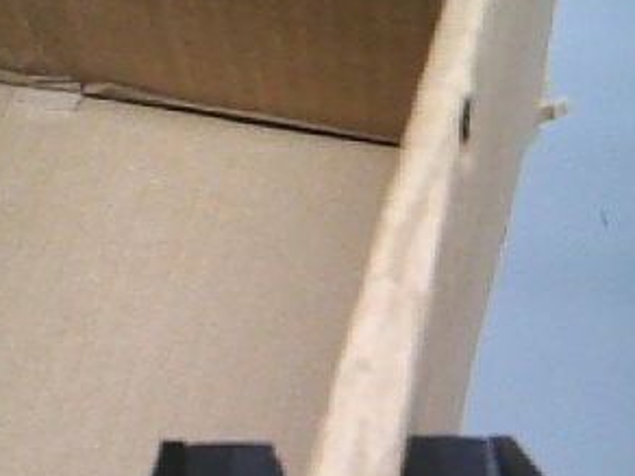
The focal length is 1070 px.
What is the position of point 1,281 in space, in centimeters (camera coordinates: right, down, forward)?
(-9.8, 1.3, 33.3)

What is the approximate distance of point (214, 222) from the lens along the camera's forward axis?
1.106 ft

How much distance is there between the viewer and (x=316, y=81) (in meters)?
0.33

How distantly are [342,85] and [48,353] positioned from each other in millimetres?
120

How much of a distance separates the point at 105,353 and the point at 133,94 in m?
0.10

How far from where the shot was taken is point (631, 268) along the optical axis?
1.08 m

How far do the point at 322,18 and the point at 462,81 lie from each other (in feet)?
0.61

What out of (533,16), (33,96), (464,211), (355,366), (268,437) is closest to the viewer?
(355,366)

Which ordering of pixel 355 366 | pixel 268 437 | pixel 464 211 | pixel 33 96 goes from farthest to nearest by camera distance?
pixel 33 96 → pixel 268 437 → pixel 464 211 → pixel 355 366

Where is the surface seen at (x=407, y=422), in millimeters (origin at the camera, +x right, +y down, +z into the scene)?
(9, 19, 108)

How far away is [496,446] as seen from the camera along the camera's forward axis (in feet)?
0.35

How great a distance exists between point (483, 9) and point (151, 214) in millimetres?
216

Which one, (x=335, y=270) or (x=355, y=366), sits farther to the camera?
(x=335, y=270)

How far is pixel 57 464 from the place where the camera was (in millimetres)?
301

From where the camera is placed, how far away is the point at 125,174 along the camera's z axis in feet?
1.15

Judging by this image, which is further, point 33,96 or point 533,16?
point 33,96

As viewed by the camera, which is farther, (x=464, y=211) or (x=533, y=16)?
(x=533, y=16)

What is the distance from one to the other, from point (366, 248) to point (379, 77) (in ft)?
0.17

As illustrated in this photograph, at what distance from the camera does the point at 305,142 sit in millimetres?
351

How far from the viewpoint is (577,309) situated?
1.07m

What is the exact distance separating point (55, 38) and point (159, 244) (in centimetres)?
7.7

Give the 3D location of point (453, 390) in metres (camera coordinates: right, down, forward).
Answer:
(0.023, 0.025, 0.179)

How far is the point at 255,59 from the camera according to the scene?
0.33m
